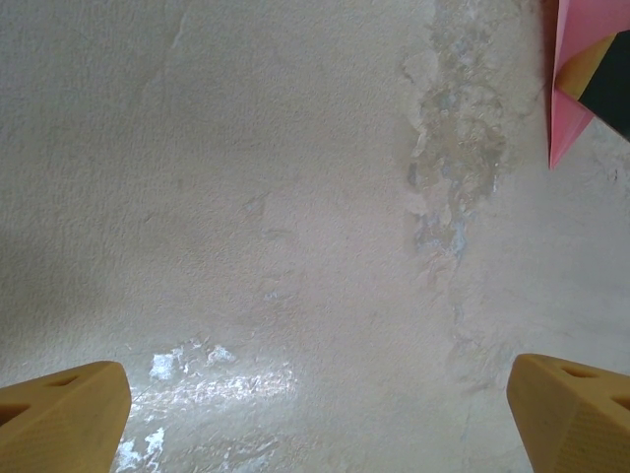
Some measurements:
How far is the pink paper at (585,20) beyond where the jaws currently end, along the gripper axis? 19.2cm
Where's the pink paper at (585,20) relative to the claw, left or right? Right
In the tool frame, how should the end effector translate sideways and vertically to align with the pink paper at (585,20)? Right by 16.1cm, up by 8.7cm
